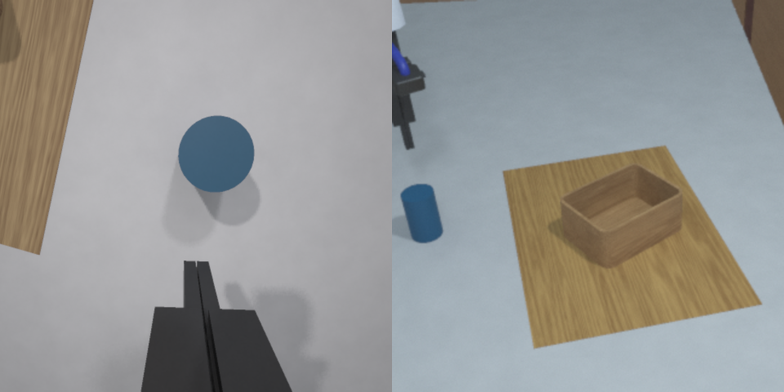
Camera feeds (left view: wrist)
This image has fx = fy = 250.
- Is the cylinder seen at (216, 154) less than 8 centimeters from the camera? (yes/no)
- No
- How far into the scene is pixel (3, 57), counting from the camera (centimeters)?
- Around 22.7 centimeters.
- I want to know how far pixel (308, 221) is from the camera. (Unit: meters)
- Estimated at 0.277 meters.
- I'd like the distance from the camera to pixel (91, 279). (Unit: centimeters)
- Roughly 27.5 centimeters from the viewpoint.
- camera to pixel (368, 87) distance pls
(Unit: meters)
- Roughly 0.255 meters.
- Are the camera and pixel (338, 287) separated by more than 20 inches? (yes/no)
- No
